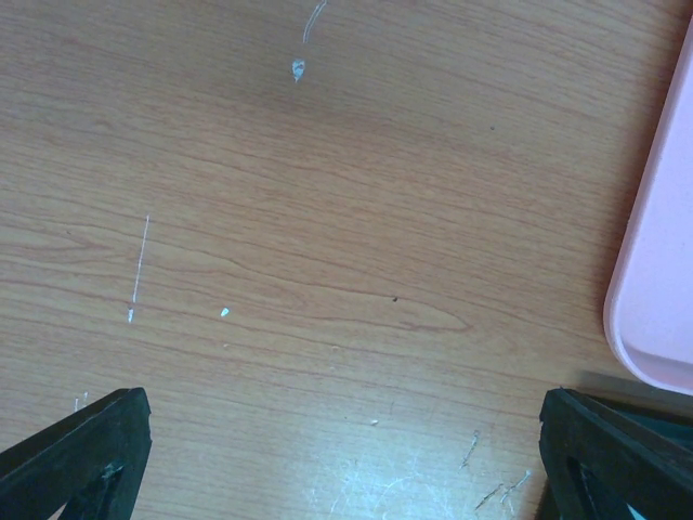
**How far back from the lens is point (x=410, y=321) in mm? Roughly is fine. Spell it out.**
one hundred eighty-eight millimetres

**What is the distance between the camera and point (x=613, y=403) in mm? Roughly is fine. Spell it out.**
one hundred ninety-six millimetres

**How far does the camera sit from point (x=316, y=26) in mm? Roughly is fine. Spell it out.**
one hundred seventy-three millimetres

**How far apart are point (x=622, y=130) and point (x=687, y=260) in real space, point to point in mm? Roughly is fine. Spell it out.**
sixty-seven millimetres

